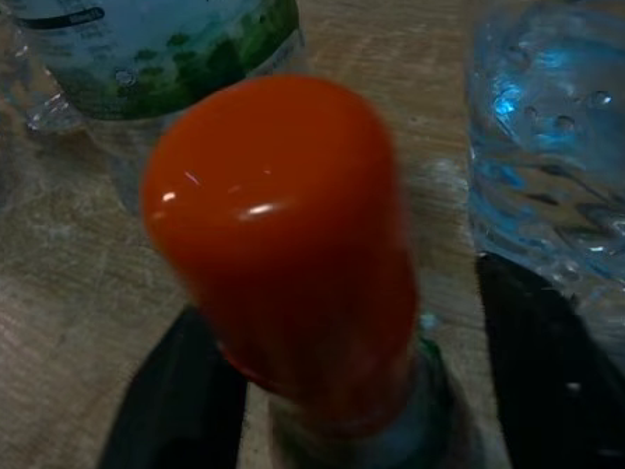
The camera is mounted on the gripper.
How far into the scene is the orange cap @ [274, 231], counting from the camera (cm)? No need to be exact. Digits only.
5

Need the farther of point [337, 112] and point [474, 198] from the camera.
point [474, 198]

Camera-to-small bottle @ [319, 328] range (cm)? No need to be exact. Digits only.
6

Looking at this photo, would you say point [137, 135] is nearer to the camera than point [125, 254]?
yes

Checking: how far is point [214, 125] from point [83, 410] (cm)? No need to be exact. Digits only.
12

